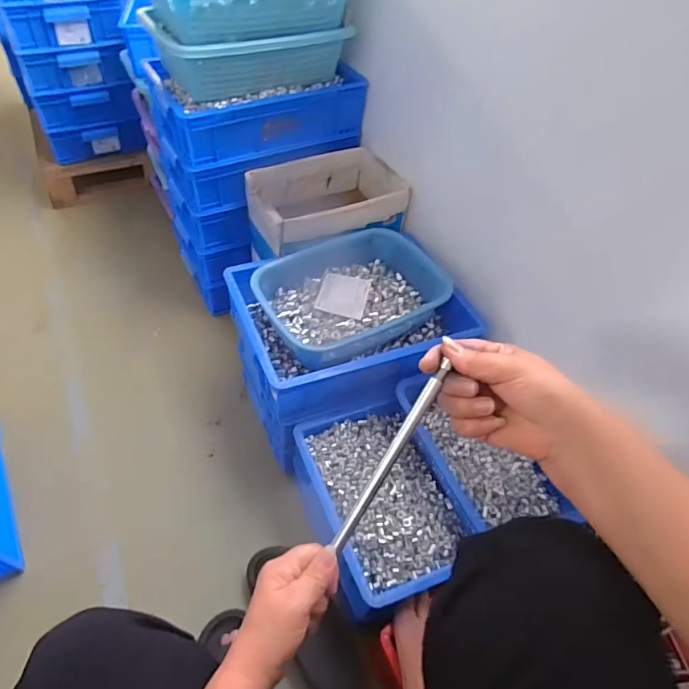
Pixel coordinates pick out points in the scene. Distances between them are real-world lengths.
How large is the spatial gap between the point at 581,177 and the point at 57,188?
146.5cm

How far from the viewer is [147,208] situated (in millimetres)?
1575

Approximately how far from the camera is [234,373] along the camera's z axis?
1.14m

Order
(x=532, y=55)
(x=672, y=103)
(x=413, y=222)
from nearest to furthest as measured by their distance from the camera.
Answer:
1. (x=672, y=103)
2. (x=532, y=55)
3. (x=413, y=222)

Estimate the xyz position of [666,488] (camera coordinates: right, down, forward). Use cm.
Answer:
(20.8, 9.5, 33.3)

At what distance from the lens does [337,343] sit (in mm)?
843

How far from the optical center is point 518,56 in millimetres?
827

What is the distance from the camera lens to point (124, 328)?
118.5 centimetres

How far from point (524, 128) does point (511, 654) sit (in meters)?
0.80

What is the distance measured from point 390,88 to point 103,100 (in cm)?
91.1

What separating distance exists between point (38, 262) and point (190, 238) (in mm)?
514

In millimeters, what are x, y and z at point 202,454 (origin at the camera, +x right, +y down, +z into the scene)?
(-314, 240, 1011)

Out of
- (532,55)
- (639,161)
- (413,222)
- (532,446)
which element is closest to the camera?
(532,446)

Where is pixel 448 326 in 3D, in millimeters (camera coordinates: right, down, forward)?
(200, -35, 971)

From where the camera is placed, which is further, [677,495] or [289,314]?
[289,314]

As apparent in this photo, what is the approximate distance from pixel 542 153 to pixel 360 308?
0.39 m

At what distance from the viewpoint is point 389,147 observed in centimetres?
108.8

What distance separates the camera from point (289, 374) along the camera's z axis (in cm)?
83.7

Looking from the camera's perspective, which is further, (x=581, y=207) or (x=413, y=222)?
(x=413, y=222)

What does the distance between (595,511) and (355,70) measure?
3.286ft

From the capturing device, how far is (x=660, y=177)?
2.274ft

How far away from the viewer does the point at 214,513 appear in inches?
37.20

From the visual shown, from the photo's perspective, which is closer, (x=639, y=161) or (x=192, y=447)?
(x=639, y=161)
